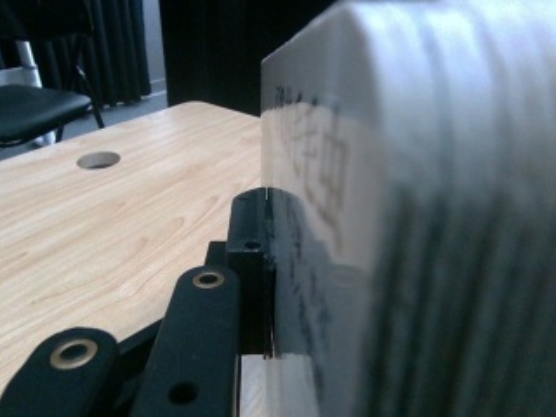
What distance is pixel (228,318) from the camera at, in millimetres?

69 millimetres

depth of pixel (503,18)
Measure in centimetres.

4.5 centimetres

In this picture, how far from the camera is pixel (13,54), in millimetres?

1680 millimetres

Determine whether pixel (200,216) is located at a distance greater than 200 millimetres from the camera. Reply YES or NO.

YES

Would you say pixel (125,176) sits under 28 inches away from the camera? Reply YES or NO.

YES

